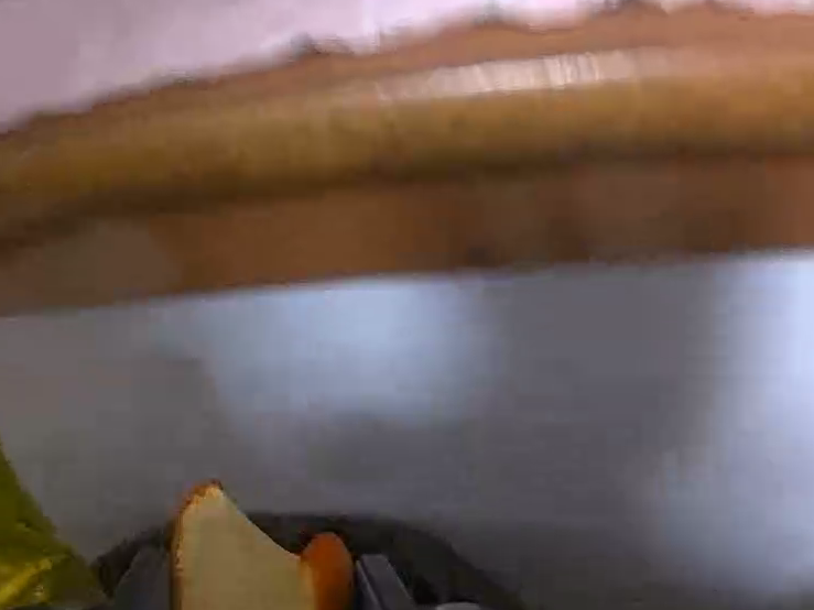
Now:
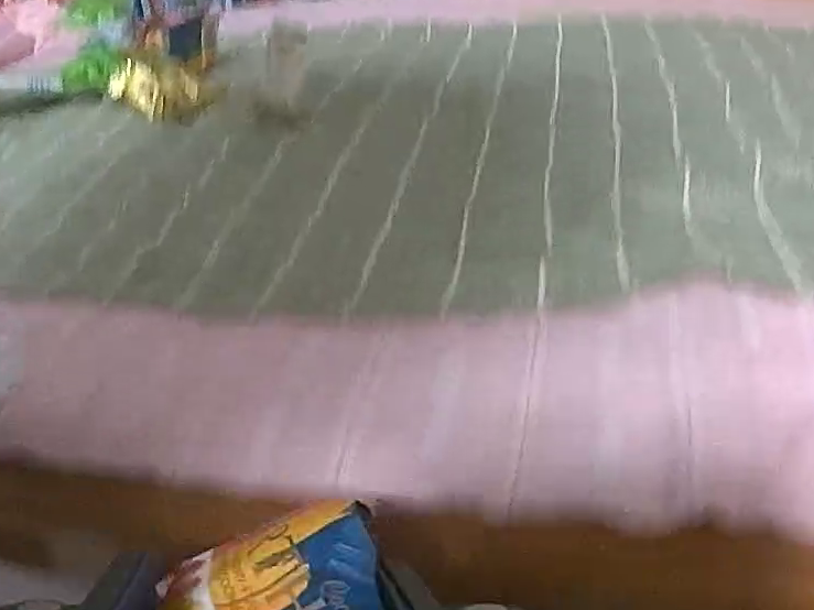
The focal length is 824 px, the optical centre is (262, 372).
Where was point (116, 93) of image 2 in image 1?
out of view
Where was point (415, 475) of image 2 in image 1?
[260, 29]
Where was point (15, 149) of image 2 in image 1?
out of view
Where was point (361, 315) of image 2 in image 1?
out of view
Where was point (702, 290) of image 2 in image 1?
out of view
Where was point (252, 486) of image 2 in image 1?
[85, 98]
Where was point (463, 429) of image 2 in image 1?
out of view
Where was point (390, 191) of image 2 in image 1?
out of view
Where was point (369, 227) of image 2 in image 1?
out of view
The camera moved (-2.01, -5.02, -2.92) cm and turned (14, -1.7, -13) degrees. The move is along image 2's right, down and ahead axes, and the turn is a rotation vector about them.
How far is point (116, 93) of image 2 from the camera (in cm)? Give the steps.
Same point in image 1: out of view, so can't triangulate
Depth by eye ≈ 45.2 cm
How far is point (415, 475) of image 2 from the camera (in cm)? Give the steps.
Same point in image 1: (260, 29)
Lens distortion: too large to triangulate
Depth by eye ≈ 19.0 cm
